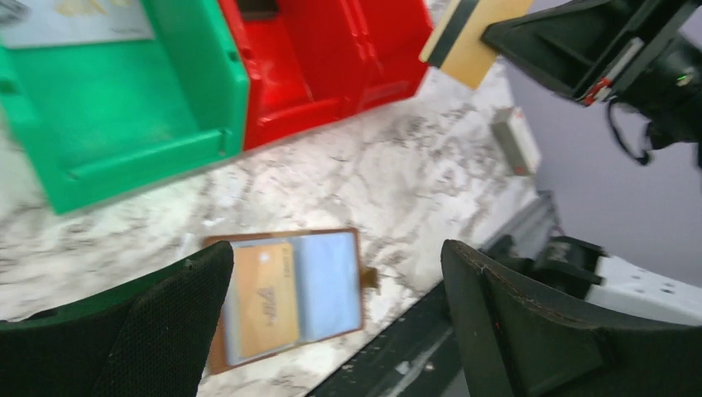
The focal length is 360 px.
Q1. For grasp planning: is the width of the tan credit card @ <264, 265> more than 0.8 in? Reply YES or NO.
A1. YES

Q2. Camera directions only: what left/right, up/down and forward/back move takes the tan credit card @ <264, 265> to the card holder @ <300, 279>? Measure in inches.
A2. 1.1 in right; 0.6 in down; 0.9 in forward

